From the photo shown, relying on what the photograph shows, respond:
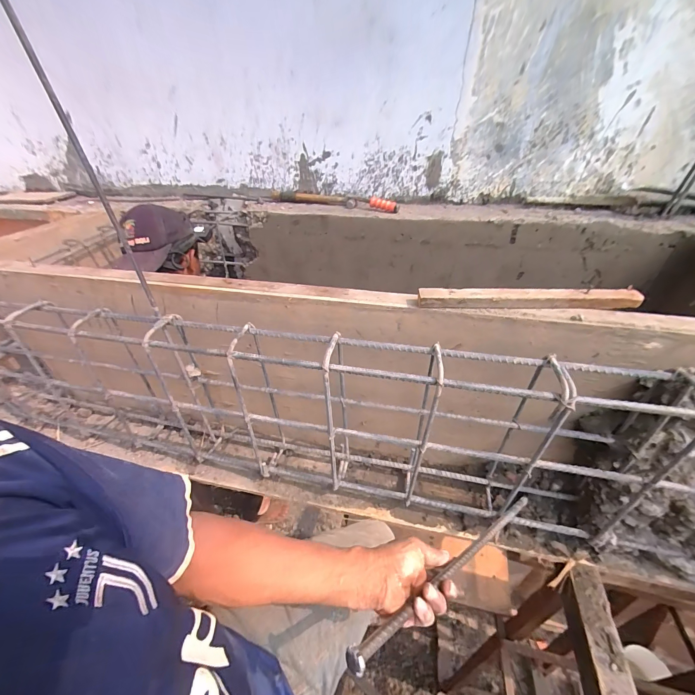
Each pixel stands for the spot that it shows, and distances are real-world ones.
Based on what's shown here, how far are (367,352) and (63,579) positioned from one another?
0.47 meters

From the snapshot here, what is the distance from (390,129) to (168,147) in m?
0.85

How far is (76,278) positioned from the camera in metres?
0.67

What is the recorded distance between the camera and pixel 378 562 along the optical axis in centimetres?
37.9

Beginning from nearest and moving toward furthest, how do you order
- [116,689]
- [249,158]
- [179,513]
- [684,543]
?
[116,689]
[179,513]
[684,543]
[249,158]

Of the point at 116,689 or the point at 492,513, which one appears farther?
the point at 492,513

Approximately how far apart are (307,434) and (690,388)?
68.5 cm

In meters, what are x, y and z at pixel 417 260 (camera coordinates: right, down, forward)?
(0.231, -0.288, 1.043)

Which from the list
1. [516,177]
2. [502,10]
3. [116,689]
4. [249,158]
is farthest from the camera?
[249,158]

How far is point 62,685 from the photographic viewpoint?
0.499ft

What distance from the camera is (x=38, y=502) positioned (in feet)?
0.65

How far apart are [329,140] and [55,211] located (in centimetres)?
106.8

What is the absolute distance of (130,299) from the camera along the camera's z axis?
0.67 meters

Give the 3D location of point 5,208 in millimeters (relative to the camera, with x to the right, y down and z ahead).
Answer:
(-1378, -560, 1274)

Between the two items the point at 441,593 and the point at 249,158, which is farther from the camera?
the point at 249,158

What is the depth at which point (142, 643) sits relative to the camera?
20.1cm

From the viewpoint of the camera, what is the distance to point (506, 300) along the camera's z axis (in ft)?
1.67

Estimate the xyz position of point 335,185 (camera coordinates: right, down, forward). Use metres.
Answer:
(-0.043, -0.591, 1.154)

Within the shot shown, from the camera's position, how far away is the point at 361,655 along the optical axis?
1.008ft

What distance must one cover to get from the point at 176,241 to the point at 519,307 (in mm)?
820

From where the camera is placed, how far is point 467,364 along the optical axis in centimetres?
56.4

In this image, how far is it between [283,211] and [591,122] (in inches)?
37.06

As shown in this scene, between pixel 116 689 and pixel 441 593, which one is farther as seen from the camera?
pixel 441 593
